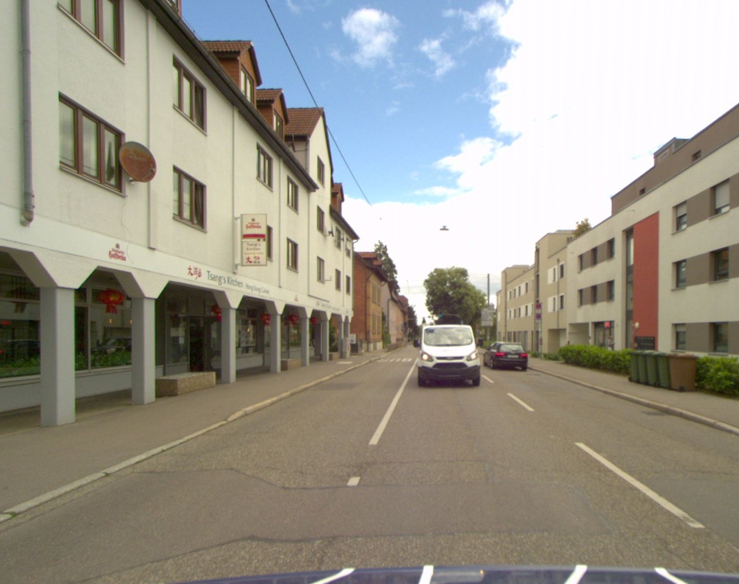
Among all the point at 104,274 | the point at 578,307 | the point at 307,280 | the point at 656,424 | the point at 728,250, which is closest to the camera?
the point at 656,424

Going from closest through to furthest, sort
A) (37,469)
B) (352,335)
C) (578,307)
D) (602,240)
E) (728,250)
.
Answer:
1. (37,469)
2. (728,250)
3. (602,240)
4. (578,307)
5. (352,335)

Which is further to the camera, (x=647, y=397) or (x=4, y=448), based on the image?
(x=647, y=397)

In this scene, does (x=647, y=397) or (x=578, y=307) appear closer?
(x=647, y=397)

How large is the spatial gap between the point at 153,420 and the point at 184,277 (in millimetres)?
4192

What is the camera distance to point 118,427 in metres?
9.02

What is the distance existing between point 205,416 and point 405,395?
530 cm

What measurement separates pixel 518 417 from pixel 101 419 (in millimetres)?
8572

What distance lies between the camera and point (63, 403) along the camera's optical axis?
8710mm

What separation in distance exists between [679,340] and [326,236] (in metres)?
19.6

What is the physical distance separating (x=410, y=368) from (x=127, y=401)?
46.2ft

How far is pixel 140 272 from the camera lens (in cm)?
1093

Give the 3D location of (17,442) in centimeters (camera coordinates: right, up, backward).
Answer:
(-567, -251, -804)

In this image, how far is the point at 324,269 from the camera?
26.9 meters

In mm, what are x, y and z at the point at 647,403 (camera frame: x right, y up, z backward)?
(6894, -2739, -10124)

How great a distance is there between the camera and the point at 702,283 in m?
18.4

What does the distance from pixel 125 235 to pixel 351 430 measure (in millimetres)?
6439

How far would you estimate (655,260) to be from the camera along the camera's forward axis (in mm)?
22756

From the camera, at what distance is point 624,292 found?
2655 centimetres

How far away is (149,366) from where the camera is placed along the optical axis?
36.2 feet

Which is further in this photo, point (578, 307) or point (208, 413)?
point (578, 307)

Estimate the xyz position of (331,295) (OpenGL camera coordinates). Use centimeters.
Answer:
(-210, -35, -2805)

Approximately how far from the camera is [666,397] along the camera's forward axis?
35.7 ft
